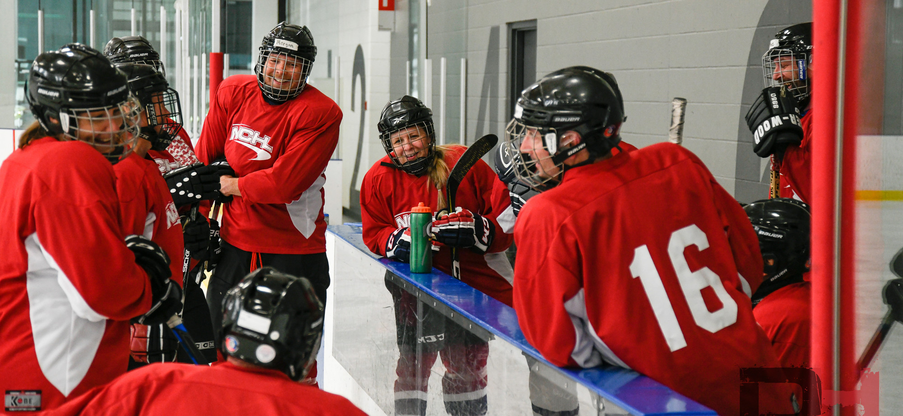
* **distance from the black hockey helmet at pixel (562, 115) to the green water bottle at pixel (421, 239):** 1.2 metres
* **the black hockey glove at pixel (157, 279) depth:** 3.2 metres
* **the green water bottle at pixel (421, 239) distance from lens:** 4.1 metres
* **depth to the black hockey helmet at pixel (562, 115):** 3.0 metres
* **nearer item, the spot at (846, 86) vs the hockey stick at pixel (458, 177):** the spot at (846, 86)
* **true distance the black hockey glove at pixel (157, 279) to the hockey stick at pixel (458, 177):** 1.3 metres
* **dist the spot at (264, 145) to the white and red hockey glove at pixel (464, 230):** 0.9 metres
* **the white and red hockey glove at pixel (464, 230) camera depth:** 4.1 metres
